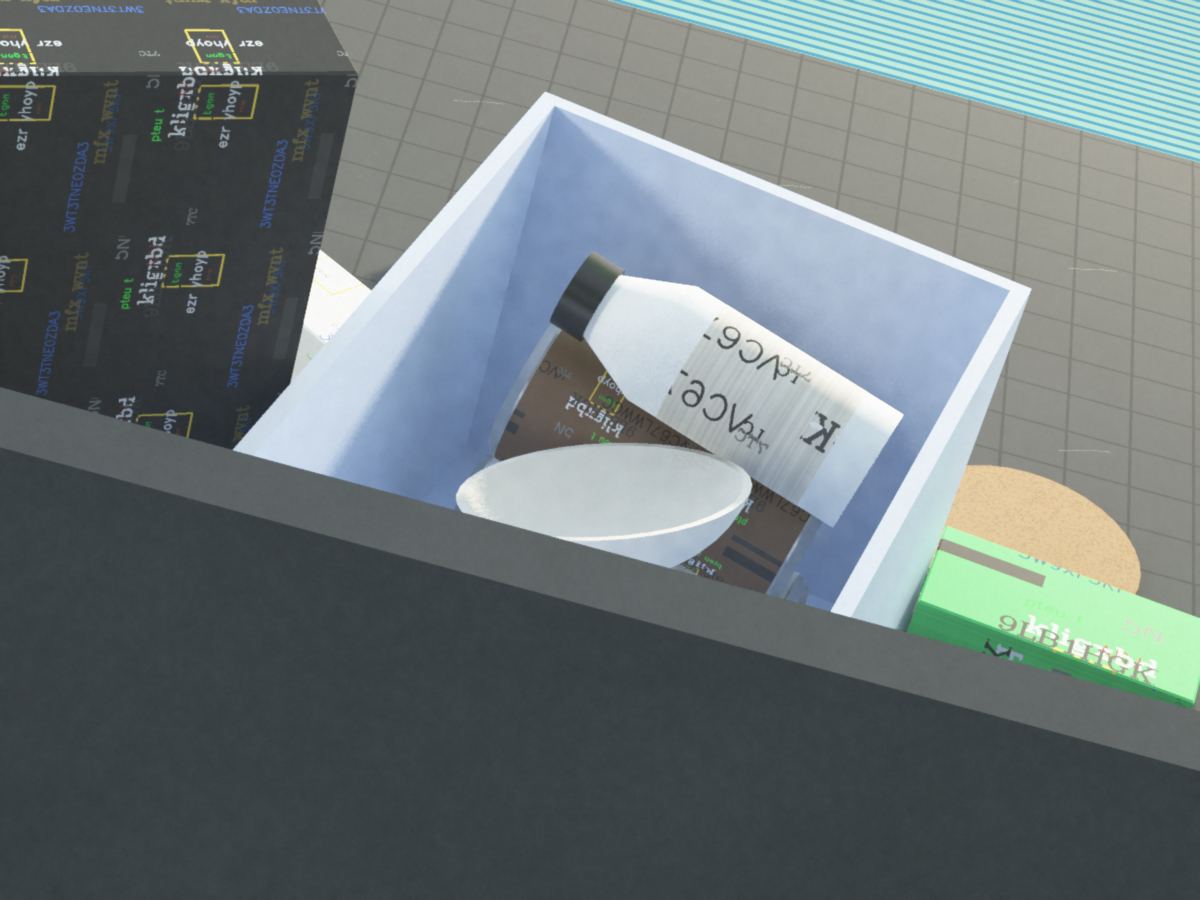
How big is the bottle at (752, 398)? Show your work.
Physical size ~ 12.5 cm
Opposite edges: (569, 284), (868, 471)
Size in pixels = sqrt((868 - 569)**2 + (471 - 284)**2) = 353 px
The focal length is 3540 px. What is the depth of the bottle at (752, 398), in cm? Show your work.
Distance = focal length * physical size / size in pixels = 3540 * 12.5 / 353 = 125.4 cm
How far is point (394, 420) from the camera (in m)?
1.302
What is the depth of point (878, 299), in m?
1.338
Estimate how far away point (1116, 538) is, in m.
1.495
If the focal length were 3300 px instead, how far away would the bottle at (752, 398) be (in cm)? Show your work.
Distance = focal length * physical size / size in pixels = 3300 * 12.5 / 353 = 116.9 cm
